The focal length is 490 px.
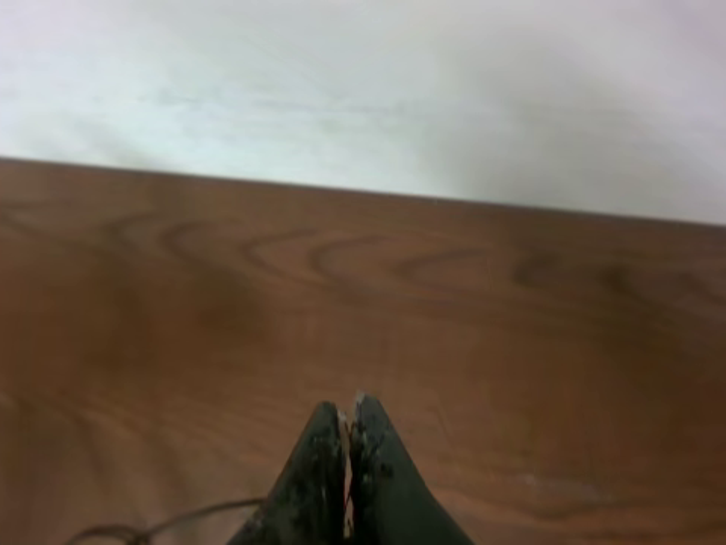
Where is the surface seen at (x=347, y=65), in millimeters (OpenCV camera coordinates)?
(-16, -200, 473)

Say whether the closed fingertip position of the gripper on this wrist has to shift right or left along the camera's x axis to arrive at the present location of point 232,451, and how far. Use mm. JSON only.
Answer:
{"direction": "left", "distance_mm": 132}

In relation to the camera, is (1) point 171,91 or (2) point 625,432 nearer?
(2) point 625,432

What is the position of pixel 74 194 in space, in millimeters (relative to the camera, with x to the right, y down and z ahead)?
(-425, -115, 695)

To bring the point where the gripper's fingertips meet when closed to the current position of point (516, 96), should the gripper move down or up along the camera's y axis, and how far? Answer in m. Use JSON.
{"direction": "up", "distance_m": 0.200}

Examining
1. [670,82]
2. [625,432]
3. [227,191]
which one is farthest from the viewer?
[227,191]

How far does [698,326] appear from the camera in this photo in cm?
51.9

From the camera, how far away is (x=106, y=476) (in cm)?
50.7

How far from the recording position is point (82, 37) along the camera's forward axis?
1.633 ft

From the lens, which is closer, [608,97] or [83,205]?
[608,97]

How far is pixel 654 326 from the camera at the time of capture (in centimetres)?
52.4

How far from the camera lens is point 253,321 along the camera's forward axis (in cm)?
57.2

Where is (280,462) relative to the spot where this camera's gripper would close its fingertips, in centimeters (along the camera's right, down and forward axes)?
(-7.9, 16.0, 40.2)

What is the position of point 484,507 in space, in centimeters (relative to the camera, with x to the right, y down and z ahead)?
(11.2, 21.9, 46.2)

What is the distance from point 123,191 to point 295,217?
26.8 centimetres

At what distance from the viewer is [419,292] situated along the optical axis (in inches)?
22.36

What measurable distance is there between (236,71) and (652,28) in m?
0.37

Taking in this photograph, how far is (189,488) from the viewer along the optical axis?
0.49m

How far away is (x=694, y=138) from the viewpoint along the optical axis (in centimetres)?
47.3

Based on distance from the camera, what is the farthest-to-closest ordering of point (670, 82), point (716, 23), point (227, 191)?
point (227, 191)
point (670, 82)
point (716, 23)

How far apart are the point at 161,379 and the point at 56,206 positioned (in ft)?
1.10

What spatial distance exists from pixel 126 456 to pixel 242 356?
162mm

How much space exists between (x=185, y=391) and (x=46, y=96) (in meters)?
0.41

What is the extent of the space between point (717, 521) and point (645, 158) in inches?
13.29

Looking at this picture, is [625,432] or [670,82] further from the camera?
[625,432]

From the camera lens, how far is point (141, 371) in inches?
21.97

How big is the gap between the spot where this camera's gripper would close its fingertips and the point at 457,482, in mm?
425
